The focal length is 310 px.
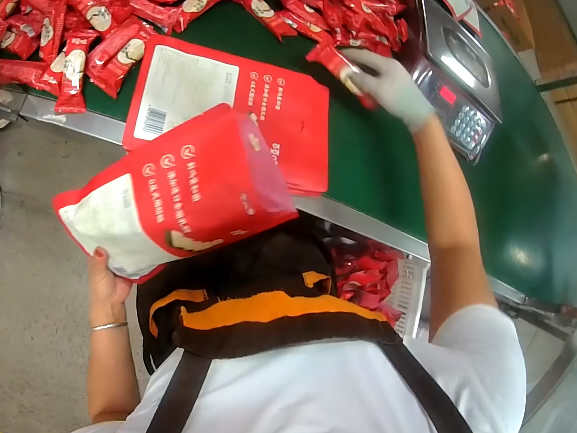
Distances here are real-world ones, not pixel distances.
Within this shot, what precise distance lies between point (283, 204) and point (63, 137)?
94.3 cm

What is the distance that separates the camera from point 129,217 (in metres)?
0.292

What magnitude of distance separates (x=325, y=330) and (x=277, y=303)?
0.064 m

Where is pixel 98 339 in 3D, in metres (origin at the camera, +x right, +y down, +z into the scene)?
(-0.270, 0.187, 0.361)

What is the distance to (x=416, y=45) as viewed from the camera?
0.568 meters

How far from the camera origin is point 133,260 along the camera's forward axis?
1.134 ft

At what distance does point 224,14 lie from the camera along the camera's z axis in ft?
1.757

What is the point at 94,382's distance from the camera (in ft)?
1.090

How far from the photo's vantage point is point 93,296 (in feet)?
1.188

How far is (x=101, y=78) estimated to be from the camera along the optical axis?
375 mm

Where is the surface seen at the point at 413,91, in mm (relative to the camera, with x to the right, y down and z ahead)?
(188, -172, 388)

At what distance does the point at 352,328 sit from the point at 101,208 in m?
0.298

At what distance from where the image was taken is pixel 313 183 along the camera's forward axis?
0.515 m

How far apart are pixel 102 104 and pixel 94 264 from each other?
0.842ft

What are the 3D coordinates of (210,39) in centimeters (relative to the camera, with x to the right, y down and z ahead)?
(-14.6, -37.8, 55.7)

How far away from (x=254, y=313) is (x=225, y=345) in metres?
0.050

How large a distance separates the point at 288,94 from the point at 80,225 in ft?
1.280

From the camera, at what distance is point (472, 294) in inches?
12.96
